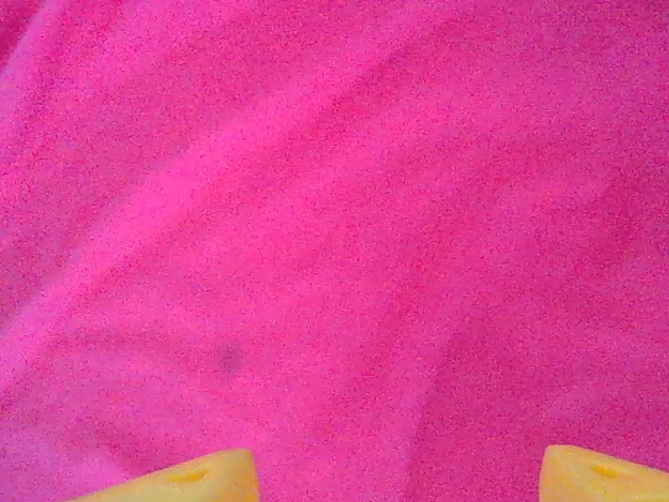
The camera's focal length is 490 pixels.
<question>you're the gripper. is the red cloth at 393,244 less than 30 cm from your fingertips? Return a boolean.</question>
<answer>true</answer>
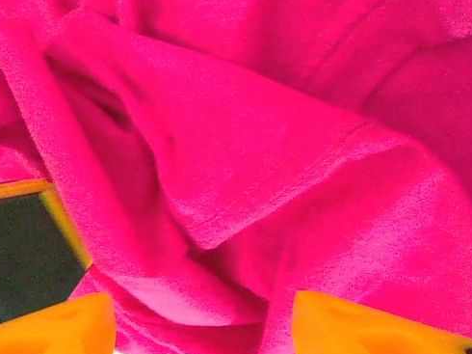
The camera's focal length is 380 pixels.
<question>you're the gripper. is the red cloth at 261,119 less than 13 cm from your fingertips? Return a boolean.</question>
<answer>true</answer>
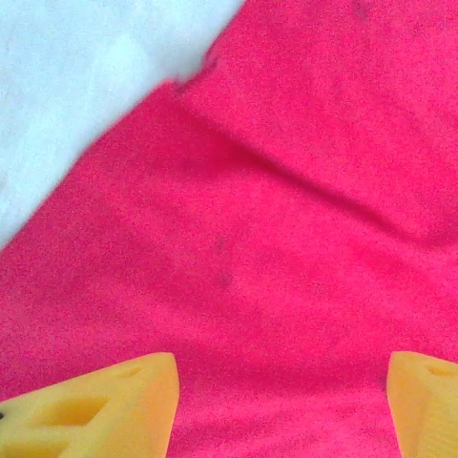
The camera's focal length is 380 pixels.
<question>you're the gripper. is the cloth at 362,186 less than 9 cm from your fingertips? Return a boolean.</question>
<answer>false</answer>
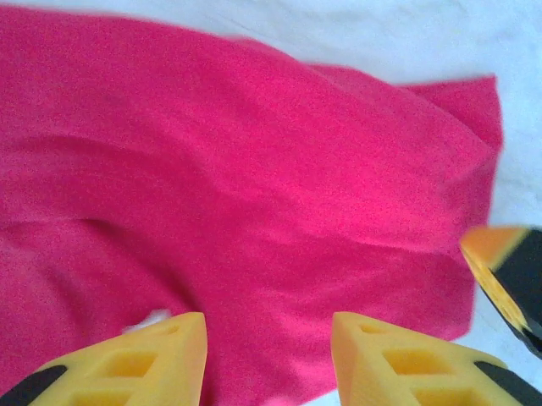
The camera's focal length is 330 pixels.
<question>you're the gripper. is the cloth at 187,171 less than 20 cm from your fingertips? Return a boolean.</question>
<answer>true</answer>
